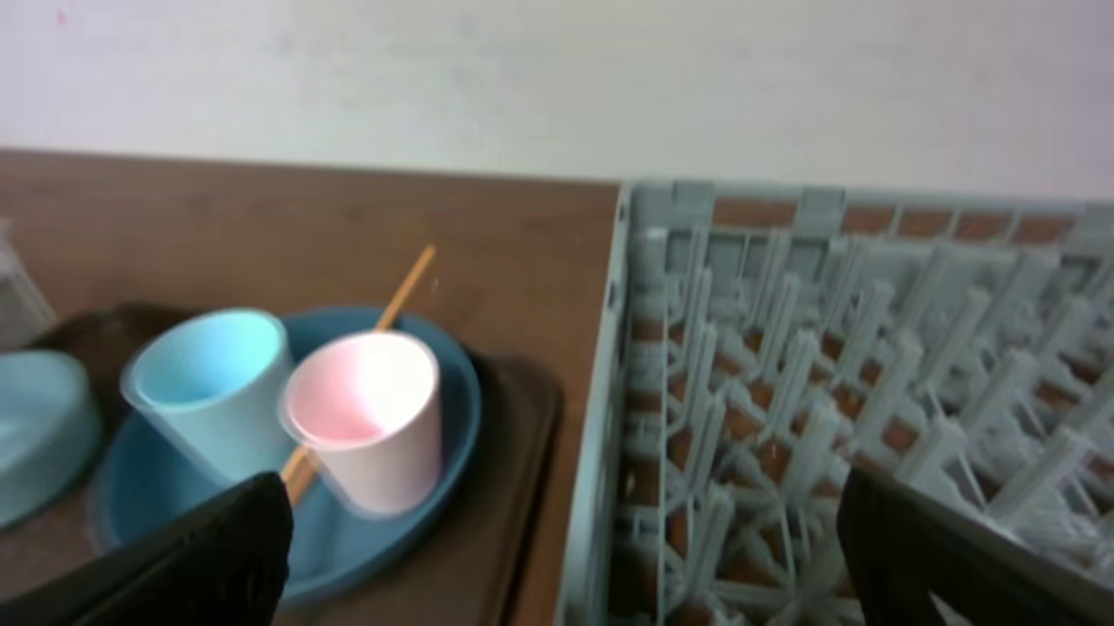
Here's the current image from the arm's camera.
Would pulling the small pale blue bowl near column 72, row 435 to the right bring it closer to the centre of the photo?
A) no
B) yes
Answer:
B
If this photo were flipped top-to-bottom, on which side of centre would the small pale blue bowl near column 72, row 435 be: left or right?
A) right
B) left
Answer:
B
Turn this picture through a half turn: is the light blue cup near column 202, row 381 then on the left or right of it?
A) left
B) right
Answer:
B
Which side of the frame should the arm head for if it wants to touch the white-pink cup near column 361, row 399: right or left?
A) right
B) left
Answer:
B
